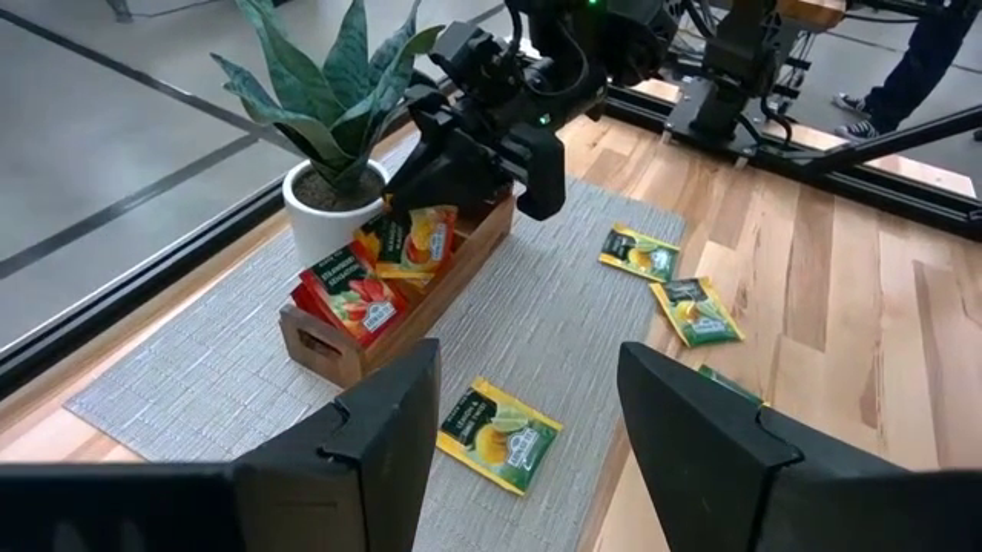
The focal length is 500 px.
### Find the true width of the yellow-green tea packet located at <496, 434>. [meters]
0.074 meters.

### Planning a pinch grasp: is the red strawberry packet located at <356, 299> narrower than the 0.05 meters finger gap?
Nope.

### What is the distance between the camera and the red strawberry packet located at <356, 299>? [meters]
0.373 meters.

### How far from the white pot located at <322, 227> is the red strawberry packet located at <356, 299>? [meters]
0.085 meters.

